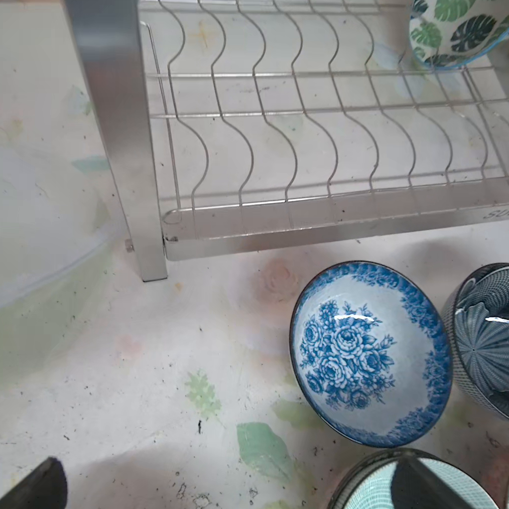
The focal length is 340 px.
Does the width of the blue floral bowl located at (369,341) exceed 0.05 meters? Yes
Looking at this photo, what's the depth of the blue floral bowl located at (369,341), in meters? Number only. 0.283
